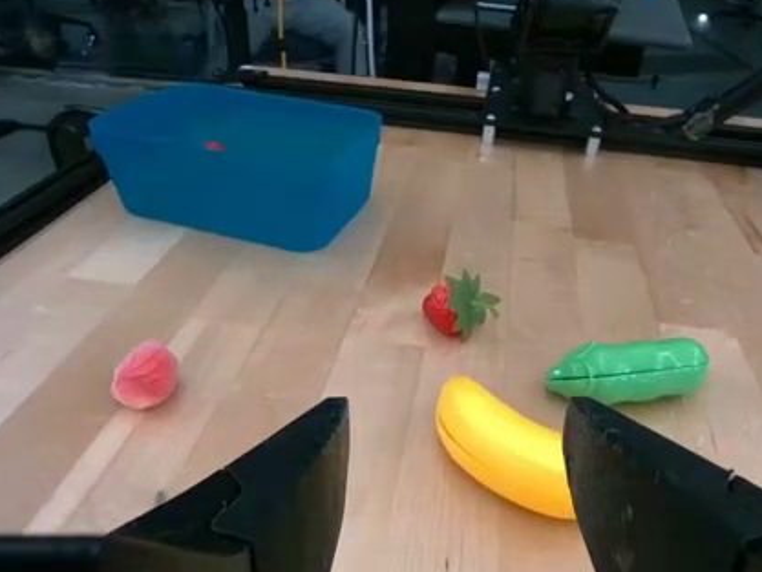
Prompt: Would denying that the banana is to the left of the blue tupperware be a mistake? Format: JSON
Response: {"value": "no"}

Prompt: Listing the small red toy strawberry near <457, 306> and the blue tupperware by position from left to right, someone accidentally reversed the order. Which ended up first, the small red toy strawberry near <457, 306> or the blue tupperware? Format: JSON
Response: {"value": "the small red toy strawberry"}

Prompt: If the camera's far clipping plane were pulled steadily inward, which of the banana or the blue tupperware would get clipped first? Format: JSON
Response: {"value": "the blue tupperware"}

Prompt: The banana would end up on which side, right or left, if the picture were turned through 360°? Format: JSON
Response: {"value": "right"}

